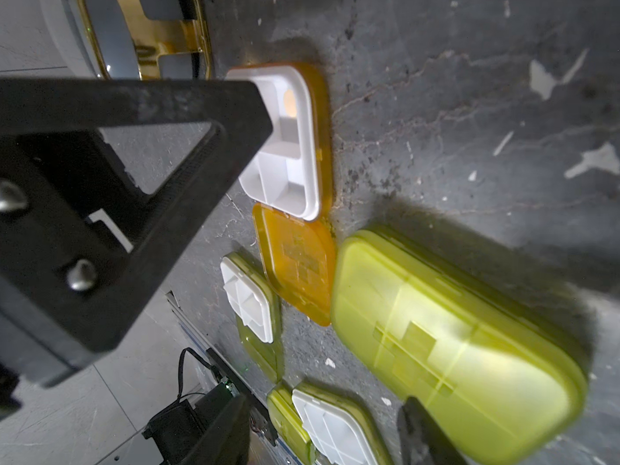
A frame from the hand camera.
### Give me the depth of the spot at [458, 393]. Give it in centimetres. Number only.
11.3

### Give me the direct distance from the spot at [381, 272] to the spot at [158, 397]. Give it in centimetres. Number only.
80.8

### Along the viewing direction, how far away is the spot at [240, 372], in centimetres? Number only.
47.4

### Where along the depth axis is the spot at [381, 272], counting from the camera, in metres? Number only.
0.121

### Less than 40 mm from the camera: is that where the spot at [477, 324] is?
No.

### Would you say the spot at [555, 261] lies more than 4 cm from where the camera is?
Yes.

